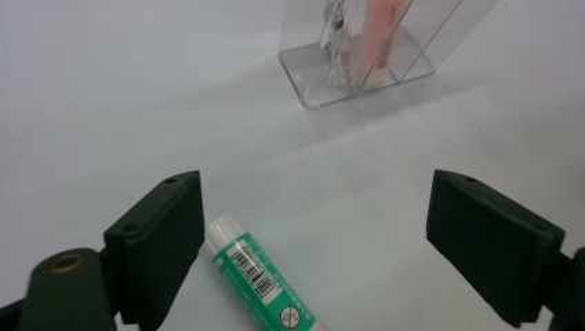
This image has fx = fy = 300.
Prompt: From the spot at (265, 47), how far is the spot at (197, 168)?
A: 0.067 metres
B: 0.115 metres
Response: B

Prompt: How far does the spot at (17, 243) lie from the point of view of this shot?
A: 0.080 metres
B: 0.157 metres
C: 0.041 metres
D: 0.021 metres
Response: B

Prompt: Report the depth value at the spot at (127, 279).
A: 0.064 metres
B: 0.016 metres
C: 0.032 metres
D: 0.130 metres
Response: A

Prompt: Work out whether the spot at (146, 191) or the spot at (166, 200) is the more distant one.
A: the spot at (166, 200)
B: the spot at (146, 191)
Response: B

